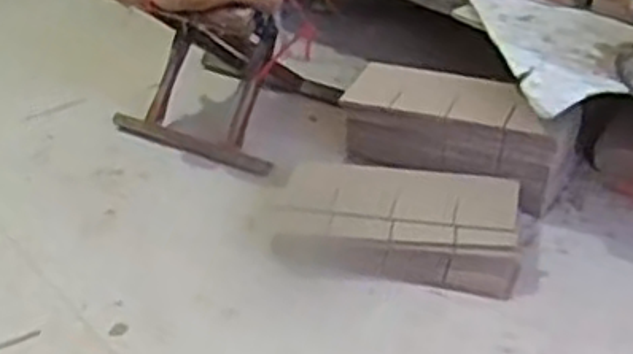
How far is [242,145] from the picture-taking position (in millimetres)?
1533

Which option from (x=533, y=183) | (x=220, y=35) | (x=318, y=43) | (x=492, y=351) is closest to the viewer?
(x=492, y=351)

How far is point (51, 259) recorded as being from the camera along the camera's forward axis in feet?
4.526

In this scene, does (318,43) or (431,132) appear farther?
(318,43)

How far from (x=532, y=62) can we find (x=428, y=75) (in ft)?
0.548

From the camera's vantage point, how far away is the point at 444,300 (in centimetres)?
125.0

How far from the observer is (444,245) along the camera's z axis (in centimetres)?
129.2

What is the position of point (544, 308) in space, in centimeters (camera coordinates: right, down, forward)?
(30.1, 17.4, 124.7)

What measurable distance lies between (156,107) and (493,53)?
1.927 ft

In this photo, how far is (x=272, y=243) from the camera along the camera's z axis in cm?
134.4

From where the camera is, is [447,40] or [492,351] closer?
[492,351]

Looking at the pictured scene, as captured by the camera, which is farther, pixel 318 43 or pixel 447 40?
pixel 318 43

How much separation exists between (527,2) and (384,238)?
1.528 feet

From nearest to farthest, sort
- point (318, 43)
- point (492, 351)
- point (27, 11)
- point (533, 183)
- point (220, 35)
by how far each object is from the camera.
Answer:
point (492, 351) → point (533, 183) → point (220, 35) → point (318, 43) → point (27, 11)

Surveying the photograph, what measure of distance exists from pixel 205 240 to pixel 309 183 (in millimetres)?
177

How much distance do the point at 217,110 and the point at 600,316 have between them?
795mm

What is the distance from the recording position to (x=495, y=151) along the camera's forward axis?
4.471 ft

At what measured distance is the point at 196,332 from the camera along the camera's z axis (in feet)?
4.133

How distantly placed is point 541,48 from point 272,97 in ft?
1.773

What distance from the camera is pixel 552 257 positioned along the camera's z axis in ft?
4.290

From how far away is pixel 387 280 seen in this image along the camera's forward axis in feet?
4.211

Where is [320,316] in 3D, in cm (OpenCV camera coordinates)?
(0.5, 18.9, 126.0)

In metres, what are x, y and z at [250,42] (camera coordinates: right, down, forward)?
(-0.106, -0.218, 1.494)
